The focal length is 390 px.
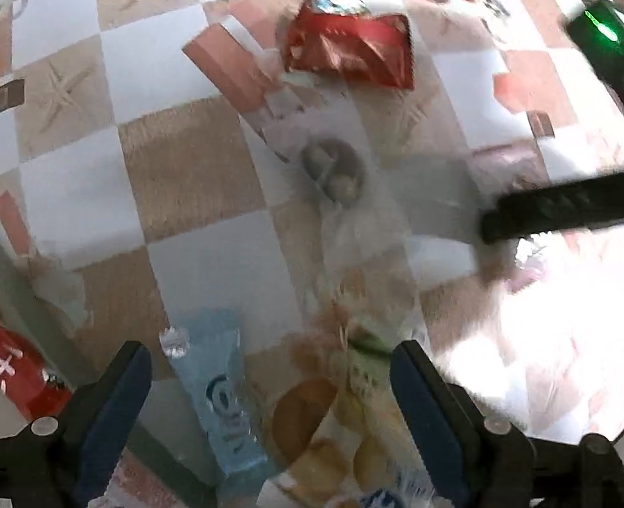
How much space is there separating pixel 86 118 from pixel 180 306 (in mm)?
113

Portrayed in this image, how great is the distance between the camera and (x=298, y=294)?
0.623 ft

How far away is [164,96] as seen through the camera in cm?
18.1

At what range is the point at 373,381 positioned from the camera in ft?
0.537

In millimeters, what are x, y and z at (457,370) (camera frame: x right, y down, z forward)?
(84, 66, 205)

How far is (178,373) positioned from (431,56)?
23.1cm

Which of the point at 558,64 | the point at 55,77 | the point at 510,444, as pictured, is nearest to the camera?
the point at 510,444

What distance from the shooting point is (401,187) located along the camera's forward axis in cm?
20.4

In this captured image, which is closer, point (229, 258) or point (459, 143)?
point (229, 258)

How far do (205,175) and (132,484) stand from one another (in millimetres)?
159

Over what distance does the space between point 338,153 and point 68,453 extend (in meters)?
0.161

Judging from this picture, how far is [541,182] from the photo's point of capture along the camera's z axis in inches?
8.89

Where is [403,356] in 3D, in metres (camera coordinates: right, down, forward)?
(0.027, 0.029, 0.107)

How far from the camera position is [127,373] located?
0.298 feet

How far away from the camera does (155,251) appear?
0.177 m

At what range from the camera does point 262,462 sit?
16.9cm

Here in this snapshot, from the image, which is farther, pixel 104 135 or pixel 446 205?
pixel 446 205

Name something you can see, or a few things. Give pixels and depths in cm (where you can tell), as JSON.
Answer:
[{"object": "clear wrapped sweet", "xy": [334, 171]}, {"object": "light blue snack packet", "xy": [219, 405], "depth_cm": 16.5}, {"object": "red snack bag", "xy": [346, 48], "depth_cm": 18.2}, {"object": "yellow-white biscuit packet", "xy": [342, 453], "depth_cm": 17.5}, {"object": "checkered cloth", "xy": [178, 168], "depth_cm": 18.1}]
